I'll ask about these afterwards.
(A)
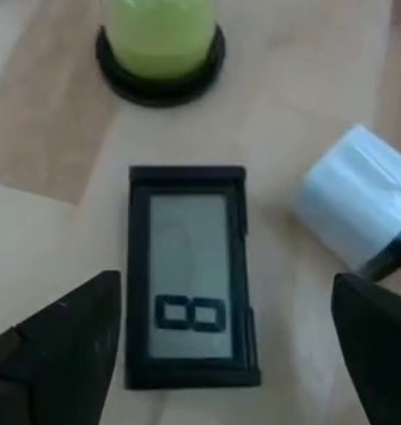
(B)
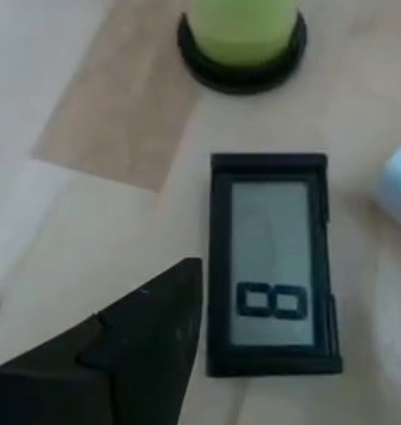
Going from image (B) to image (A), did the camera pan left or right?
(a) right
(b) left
a
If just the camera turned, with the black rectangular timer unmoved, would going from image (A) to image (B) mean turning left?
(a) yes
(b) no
a
